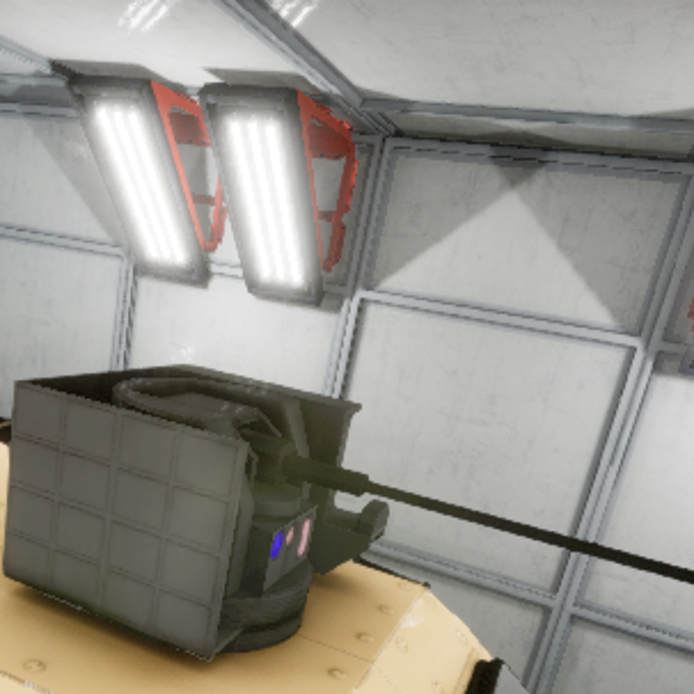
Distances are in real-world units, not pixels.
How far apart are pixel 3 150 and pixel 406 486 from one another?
15.3 ft

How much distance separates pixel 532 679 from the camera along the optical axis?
5316 millimetres

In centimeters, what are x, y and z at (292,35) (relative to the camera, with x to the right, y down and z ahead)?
(-29, -141, 382)

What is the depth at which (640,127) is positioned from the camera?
4433 millimetres

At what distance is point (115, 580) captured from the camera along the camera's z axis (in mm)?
1618

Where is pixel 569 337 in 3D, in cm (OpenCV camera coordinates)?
(145, 0, 531)

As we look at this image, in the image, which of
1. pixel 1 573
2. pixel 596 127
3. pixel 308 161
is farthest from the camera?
pixel 308 161

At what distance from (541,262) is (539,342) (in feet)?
1.72

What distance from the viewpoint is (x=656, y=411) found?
5.15m

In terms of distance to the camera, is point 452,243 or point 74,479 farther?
point 452,243

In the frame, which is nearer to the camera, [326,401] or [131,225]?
[326,401]

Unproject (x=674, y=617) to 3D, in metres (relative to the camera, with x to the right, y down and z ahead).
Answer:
(2.22, 1.88, 5.10)

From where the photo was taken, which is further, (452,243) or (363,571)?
(452,243)

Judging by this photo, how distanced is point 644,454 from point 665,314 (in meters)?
0.90

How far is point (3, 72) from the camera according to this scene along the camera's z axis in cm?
565

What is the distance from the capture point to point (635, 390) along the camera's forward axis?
5.14m

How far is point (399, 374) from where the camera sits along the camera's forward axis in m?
5.66

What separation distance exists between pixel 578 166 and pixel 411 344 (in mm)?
1513

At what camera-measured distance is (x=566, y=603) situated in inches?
207

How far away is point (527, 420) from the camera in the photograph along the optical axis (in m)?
5.39

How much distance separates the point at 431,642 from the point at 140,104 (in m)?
3.99

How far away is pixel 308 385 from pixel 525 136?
2.22 metres

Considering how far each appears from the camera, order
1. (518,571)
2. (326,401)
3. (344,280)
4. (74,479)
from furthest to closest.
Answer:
(344,280)
(518,571)
(326,401)
(74,479)
